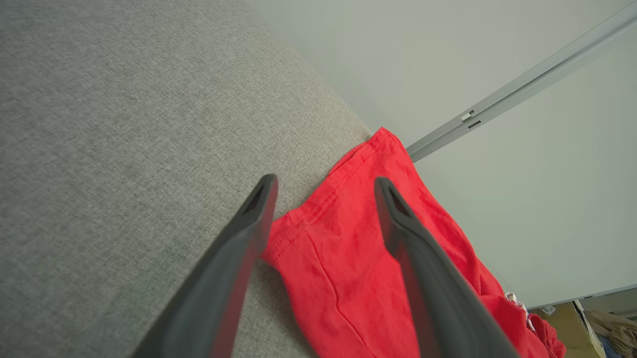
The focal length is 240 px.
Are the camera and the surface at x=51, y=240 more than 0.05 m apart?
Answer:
yes
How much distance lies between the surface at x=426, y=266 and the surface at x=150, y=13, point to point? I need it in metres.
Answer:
The surface at x=150, y=13 lies at a distance from the surface at x=426, y=266 of about 0.251 m.
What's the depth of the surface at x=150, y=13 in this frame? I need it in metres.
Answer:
The depth at the surface at x=150, y=13 is 0.185 m.
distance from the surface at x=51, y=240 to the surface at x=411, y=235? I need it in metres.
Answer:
The distance of the surface at x=51, y=240 from the surface at x=411, y=235 is about 0.137 m.
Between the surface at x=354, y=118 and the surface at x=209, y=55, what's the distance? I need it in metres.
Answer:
From the surface at x=354, y=118 to the surface at x=209, y=55 it is 0.218 m.
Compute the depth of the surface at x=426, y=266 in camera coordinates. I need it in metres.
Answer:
The surface at x=426, y=266 sits 0.069 m from the camera.
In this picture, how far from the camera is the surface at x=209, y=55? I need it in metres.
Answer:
In camera coordinates, the surface at x=209, y=55 has a depth of 0.205 m.
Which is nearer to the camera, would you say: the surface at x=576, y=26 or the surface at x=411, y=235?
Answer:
For the surface at x=576, y=26 versus the surface at x=411, y=235, closer to the camera is the surface at x=411, y=235.
